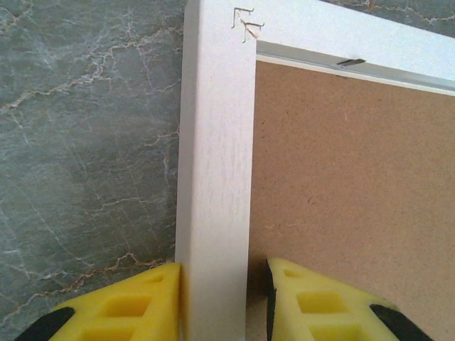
**Question:** Tell me the sideways offset of the brown backing board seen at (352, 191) relative to the end effector.
**Answer:** right 2.0in

**Question:** How much reach is still needed along the approach axis to get level with the brown backing board?
**Answer:** approximately 1.3in

